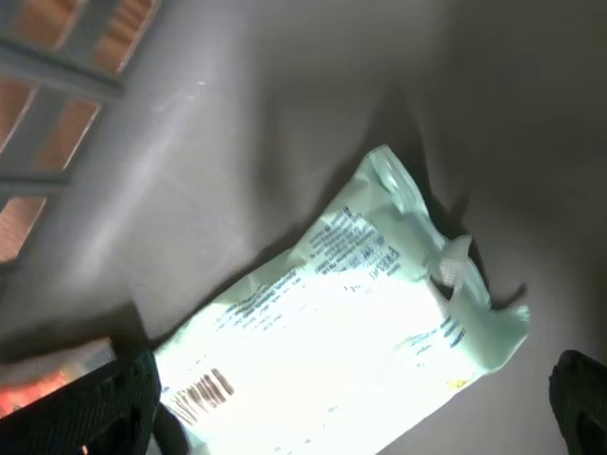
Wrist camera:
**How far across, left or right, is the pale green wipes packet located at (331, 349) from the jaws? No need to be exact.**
left 6 millimeters

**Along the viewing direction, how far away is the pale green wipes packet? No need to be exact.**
around 142 millimeters

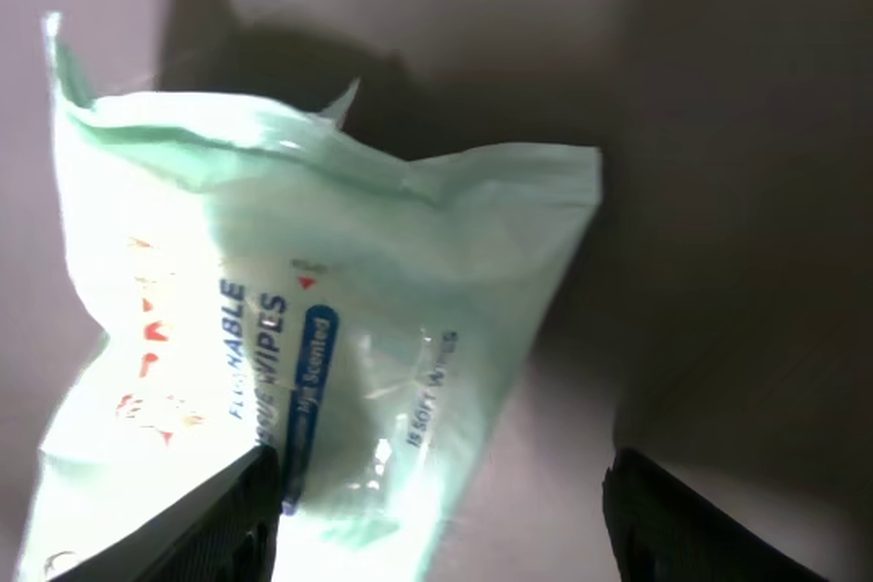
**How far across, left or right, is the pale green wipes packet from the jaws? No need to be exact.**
left 34 millimeters

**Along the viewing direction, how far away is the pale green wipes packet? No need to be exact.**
around 90 millimeters

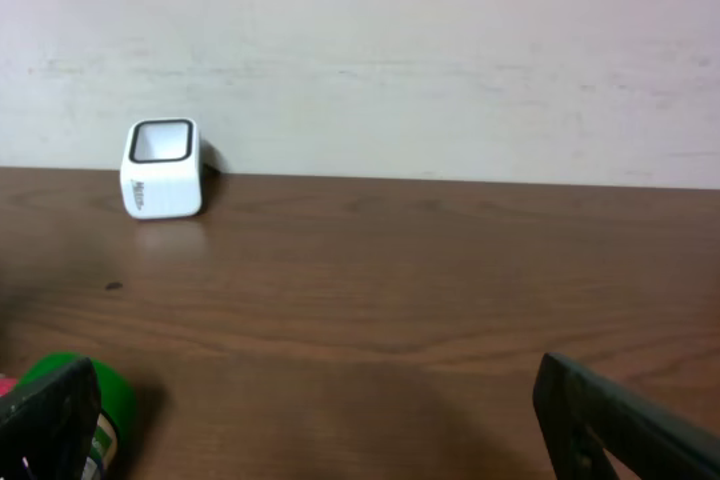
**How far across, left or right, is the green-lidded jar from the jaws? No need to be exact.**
left 108 millimeters

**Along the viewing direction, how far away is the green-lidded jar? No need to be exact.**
around 231 millimeters

